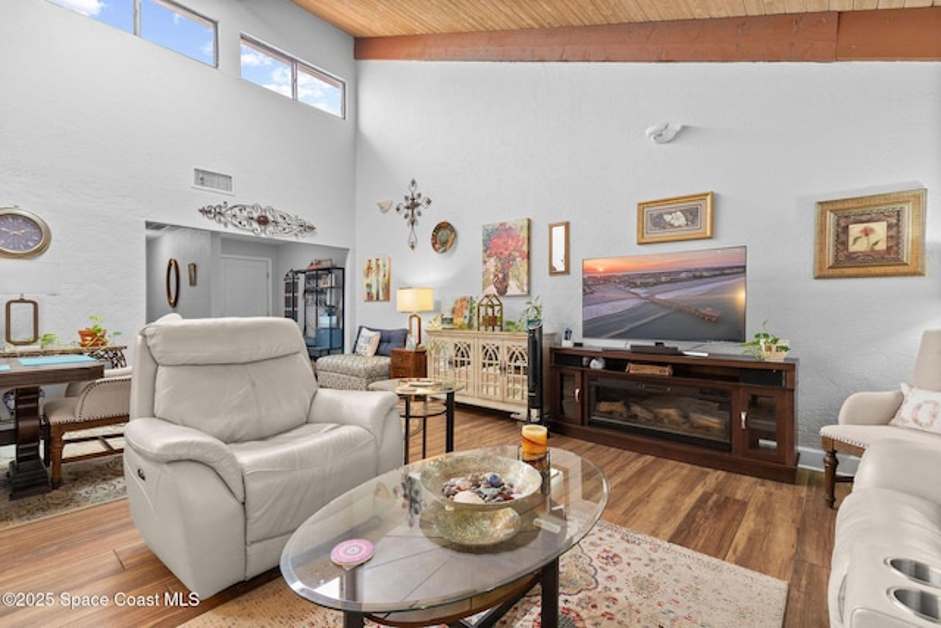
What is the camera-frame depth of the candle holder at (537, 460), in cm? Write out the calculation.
Edges: (541, 424), (545, 495)
Physical size across the line of sight ≈ 27.1 cm
Size in the image = sqrt((545 - 541)^2 + (495 - 424)^2) = 71 px
Focal length ≈ 430 px
Depth = focal length * physical size / size in the image = 430 * 27.1 / 71 = 164.1 cm
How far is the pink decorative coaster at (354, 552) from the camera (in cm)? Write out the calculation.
Edges: (330, 559), (374, 547)
Physical size across the line of sight ≈ 11.6 cm
Size in the image = sqrt((374 - 330)^2 + (559 - 547)^2) = 46 px
Depth = focal length * physical size / size in the image = 430 * 11.6 / 46 = 108.4 cm
